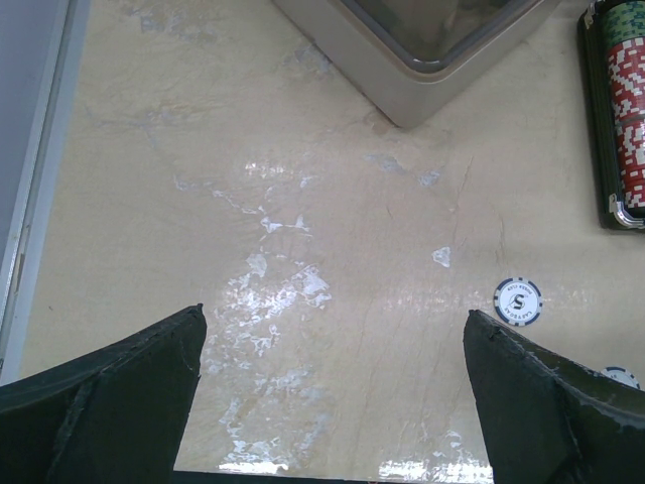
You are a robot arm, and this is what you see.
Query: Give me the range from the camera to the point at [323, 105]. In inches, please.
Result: 15.4
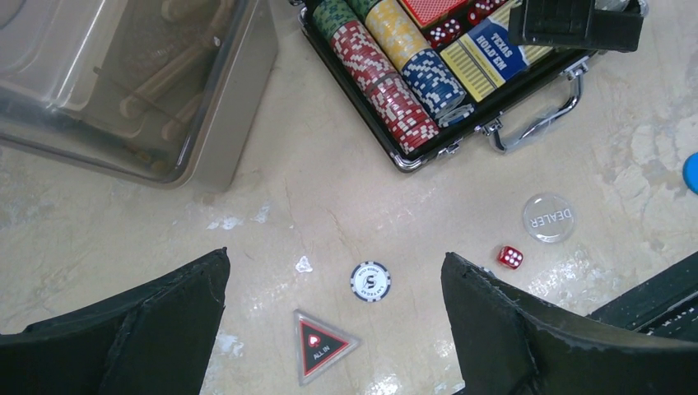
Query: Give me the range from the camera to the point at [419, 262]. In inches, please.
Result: 14.1
